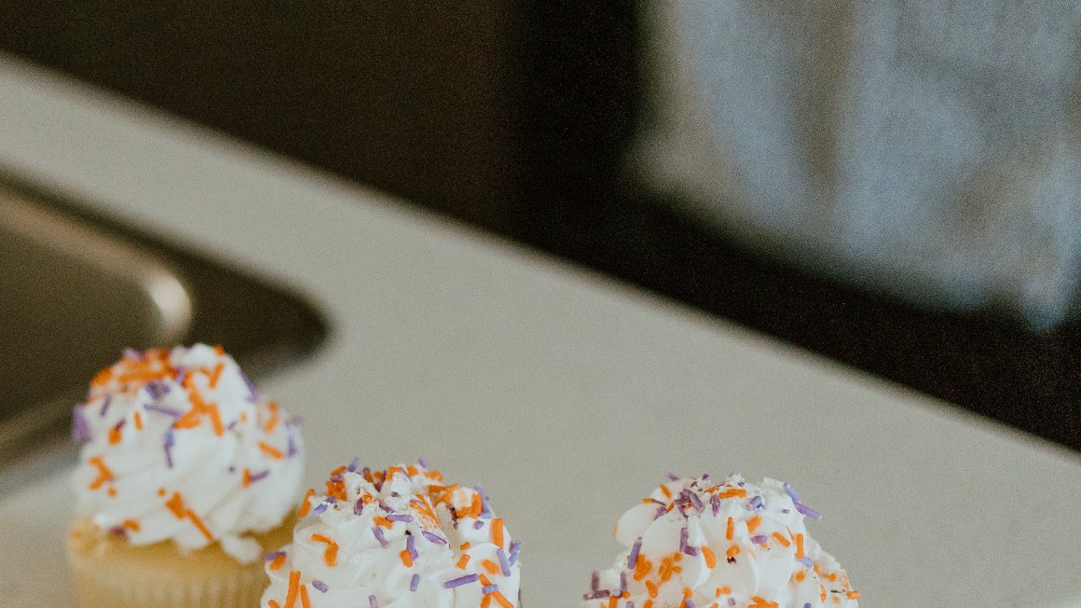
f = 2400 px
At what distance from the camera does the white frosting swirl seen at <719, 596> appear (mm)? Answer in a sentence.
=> The image puts the white frosting swirl seen at <719, 596> at a depth of 565 mm.
